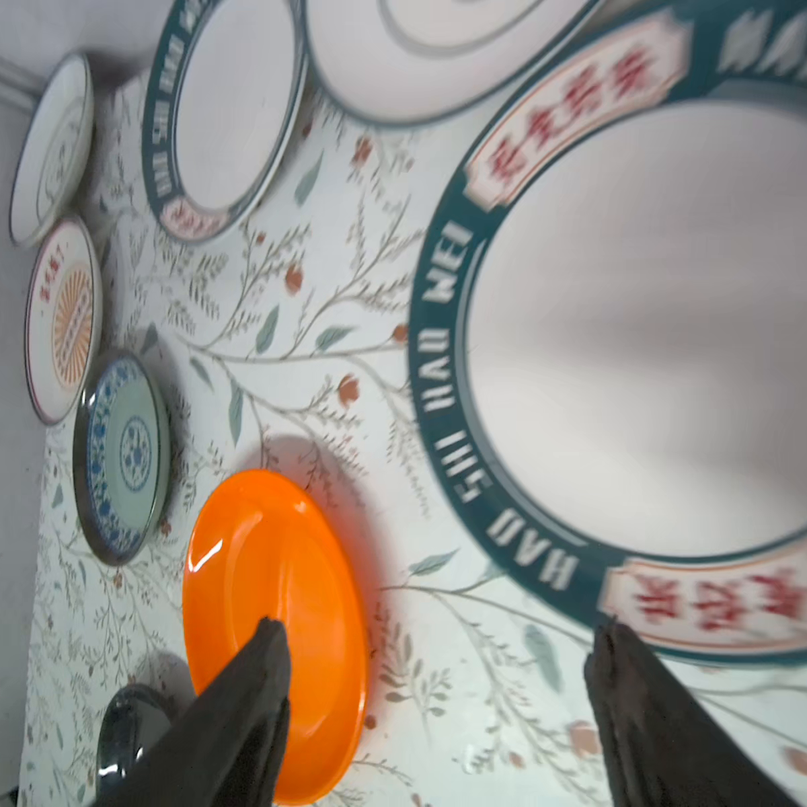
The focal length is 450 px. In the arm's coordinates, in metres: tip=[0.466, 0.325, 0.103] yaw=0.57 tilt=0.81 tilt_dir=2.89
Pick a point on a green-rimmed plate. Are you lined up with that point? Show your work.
Green-rimmed plate: at (714, 328)
Where the gripper would land, going straight down: (561, 572)
Gap right in the image ~ 0.047 m
Gap up in the image ~ 0.073 m
Image right, in the arm's axes = (cos(yaw), sin(yaw)) = (cos(0.57), sin(0.57)) = (0.842, 0.540)
Image up, in the arm's axes = (-sin(yaw), cos(yaw)) = (-0.540, 0.842)
Move = gap right * image right + gap up * image up = 0.047 * (0.842, 0.540) + 0.073 * (-0.540, 0.842) = (0.000, 0.087) m
Target = tip + move = (0.466, 0.325) + (0.000, 0.087) = (0.466, 0.412) m
Distance to move = sqrt(0.000**2 + 0.087**2) = 0.087 m
Lined up (within 0.02 m)? 0.087 >= 0.02, so no
